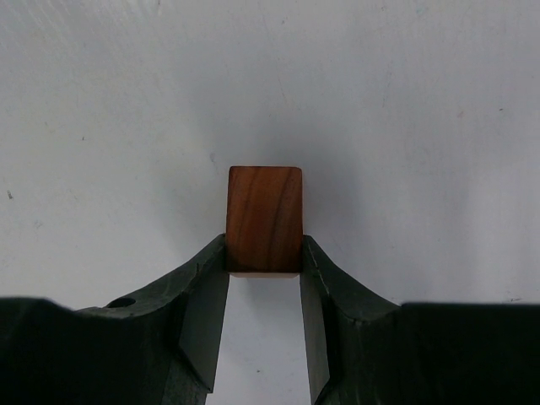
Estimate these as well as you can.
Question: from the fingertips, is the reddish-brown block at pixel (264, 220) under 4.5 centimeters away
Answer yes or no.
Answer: Yes.

